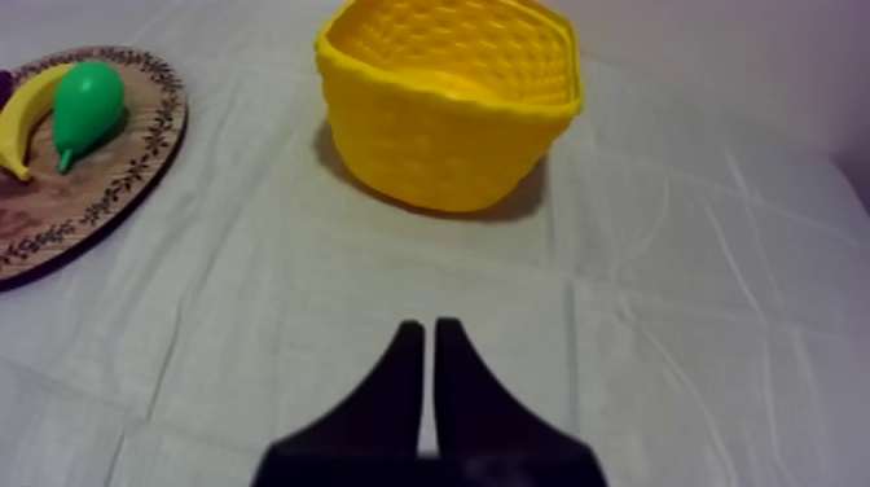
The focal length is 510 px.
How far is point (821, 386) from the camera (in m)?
0.337
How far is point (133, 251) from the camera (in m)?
0.286
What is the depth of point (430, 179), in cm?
33.9
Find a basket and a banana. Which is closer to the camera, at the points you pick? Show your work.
Basket: at (453, 105), depth ≈ 28.3 cm
Banana: at (27, 118), depth ≈ 31.3 cm
Depths: 28.3 < 31.3
Closer: basket
